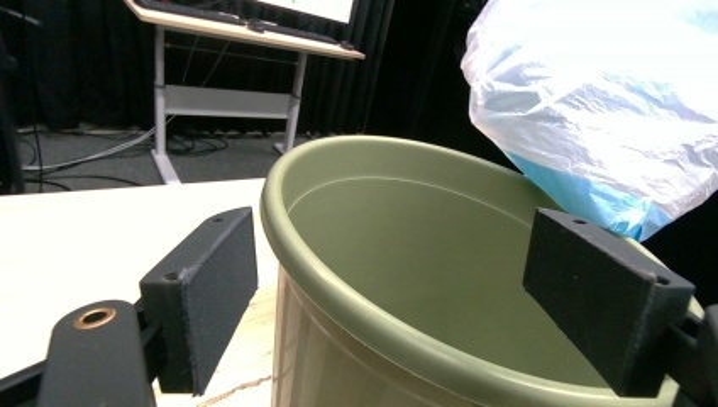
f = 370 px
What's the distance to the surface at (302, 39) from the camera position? 180cm.
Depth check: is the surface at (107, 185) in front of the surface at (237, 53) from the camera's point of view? Yes.
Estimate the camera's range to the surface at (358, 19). 223cm.
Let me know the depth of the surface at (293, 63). 221cm.
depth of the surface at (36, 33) 162cm.
